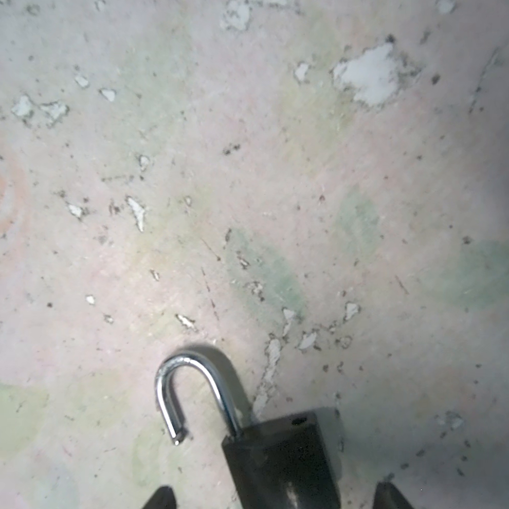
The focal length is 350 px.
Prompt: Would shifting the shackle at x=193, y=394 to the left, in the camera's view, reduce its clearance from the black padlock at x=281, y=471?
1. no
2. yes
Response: 1. no

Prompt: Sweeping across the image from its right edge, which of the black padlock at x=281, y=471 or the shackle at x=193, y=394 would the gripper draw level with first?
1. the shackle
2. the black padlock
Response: 2. the black padlock

